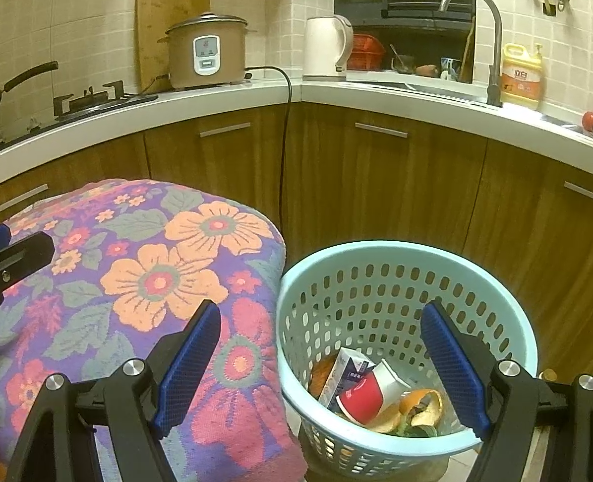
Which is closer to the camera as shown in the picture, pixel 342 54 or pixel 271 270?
pixel 271 270

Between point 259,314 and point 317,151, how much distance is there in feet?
2.31

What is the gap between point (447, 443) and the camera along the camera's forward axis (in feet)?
0.51

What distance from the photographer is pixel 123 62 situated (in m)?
0.86

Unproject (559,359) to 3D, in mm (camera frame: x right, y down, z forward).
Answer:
(634, 304, 498)

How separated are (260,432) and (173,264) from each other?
16.6cm

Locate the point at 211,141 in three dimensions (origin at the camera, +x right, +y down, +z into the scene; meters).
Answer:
(-0.203, -0.233, 0.678)

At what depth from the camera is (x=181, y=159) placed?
64.4 centimetres

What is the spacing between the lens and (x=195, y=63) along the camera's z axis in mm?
762

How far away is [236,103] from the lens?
665 millimetres

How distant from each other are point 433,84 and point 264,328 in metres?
1.17

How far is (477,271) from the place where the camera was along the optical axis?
317 millimetres

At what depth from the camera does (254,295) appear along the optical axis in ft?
0.74

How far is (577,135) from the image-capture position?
37.6cm

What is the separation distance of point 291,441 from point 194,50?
3.089 feet

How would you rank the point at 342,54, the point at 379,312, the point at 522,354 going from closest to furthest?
the point at 522,354, the point at 379,312, the point at 342,54

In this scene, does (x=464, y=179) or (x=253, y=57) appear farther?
(x=253, y=57)

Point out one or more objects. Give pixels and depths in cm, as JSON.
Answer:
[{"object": "tap", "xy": [497, 38], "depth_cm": 62.8}, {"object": "flower-patterned cloth-covered table", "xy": [159, 282], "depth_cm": 23.7}, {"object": "kitchen counter", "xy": [423, 103], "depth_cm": 55.1}, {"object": "yellow detergent bottle", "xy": [522, 77], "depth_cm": 67.7}, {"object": "small carton", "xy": [346, 370], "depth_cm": 37.3}, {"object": "kettle", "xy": [326, 47], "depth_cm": 86.3}]
